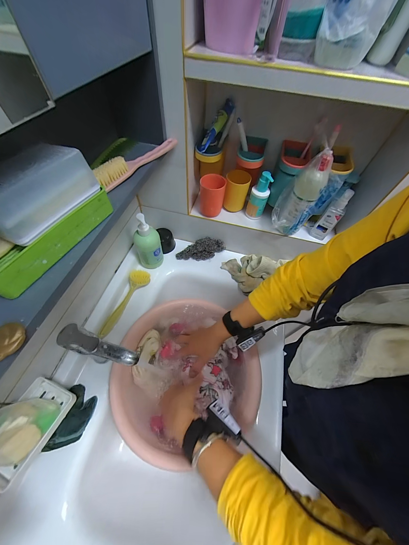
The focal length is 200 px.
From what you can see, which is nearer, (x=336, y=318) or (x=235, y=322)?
(x=336, y=318)

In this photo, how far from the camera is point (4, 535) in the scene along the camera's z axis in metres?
0.32

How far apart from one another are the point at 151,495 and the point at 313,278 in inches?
21.63

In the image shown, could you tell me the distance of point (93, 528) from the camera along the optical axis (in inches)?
13.77

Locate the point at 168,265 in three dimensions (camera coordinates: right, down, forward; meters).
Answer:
(-0.114, -0.023, 0.634)

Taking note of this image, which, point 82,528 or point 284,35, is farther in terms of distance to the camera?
point 82,528

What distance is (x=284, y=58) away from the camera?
0.32 metres

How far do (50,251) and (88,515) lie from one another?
0.48 meters

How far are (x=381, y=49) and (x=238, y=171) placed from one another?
30.8cm

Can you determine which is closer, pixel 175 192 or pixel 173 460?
pixel 173 460

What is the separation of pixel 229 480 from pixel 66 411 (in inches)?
11.14

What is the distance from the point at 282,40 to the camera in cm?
30.3

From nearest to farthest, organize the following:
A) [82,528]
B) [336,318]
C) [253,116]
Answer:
[336,318] → [82,528] → [253,116]

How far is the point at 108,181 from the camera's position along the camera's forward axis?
332 mm

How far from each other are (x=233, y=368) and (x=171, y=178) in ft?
1.67

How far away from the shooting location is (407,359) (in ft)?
0.49

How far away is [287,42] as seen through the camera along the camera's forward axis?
305 millimetres

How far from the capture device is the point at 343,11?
10.48 inches

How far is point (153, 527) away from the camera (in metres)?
0.37

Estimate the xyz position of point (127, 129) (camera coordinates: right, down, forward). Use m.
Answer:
(-0.171, -0.317, 0.440)

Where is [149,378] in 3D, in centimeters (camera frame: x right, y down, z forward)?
(-13.4, 25.9, 48.2)

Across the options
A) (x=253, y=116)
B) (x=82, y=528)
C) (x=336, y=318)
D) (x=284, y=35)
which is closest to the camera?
(x=336, y=318)

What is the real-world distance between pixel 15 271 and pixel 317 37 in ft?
1.69
